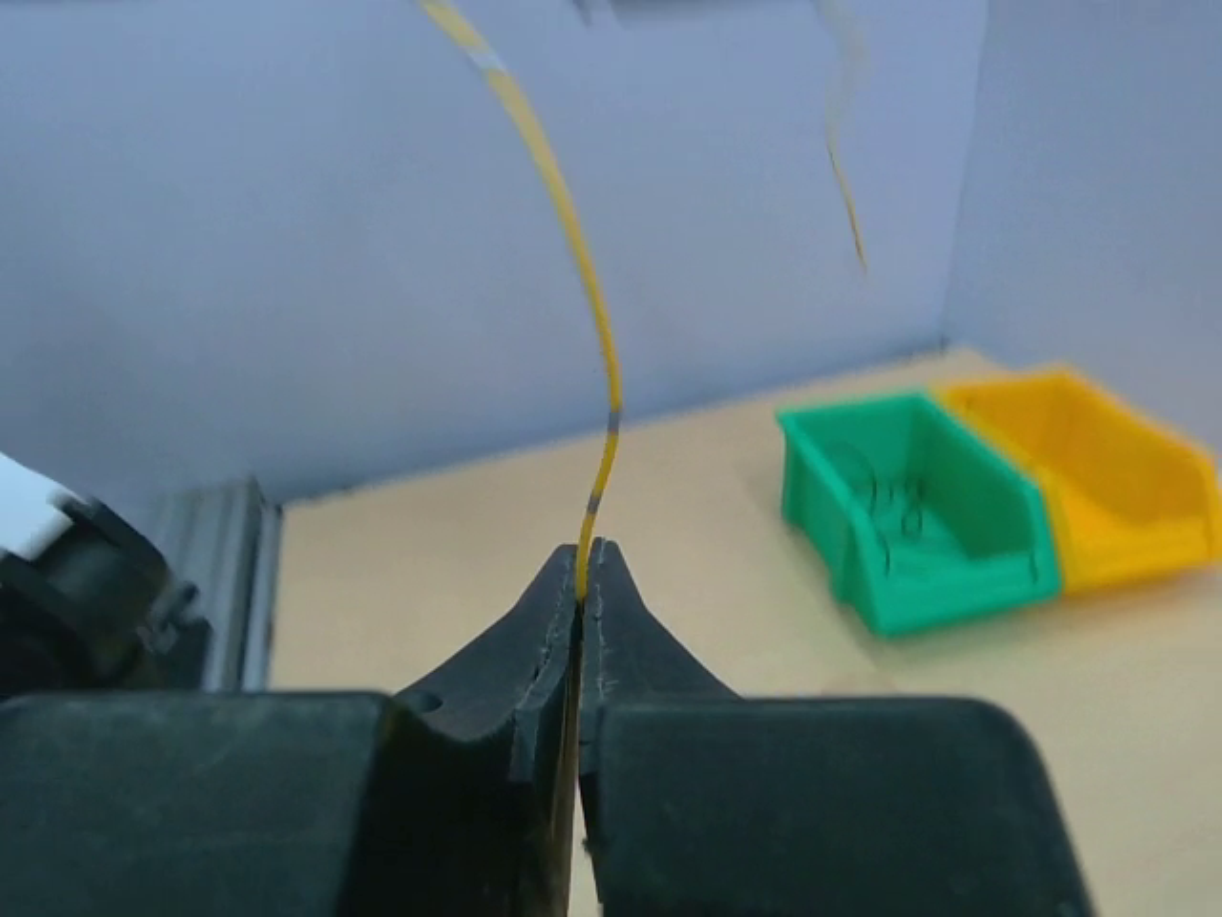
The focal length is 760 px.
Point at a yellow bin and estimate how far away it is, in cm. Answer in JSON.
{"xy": [1131, 488], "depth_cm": 52.3}
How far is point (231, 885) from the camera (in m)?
0.029
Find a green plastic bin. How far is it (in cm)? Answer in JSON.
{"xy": [930, 533], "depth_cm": 54.1}
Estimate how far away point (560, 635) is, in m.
0.095
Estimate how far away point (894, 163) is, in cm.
73.9
